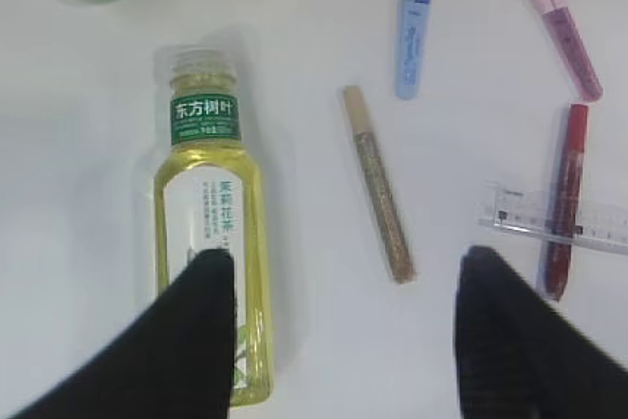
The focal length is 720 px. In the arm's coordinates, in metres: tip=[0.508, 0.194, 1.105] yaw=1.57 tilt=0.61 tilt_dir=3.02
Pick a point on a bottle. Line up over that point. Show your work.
Bottle: at (208, 182)
Going straight down, the gripper lands at: (291, 282)
Offset right in the image ≈ -0.049 m
Offset up in the image ≈ 0.054 m
Image right, in the arm's axes = (cos(yaw), sin(yaw)) = (cos(1.57), sin(1.57)) = (0.001, 1.000)
Image up, in the arm's axes = (-sin(yaw), cos(yaw)) = (-1.000, 0.001)
Move = offset right × image right + offset up × image up = -0.049 × (0.001, 1.000) + 0.054 × (-1.000, 0.001) = (-0.054, -0.049) m
Target = tip + move = (0.508, 0.194) + (-0.054, -0.049) = (0.454, 0.145) m
Length of the move = √((-0.054)² + (-0.049)²) = 0.073 m
Lined up before the move (within 0.02 m)? 0.073 ≥ 0.02, so no
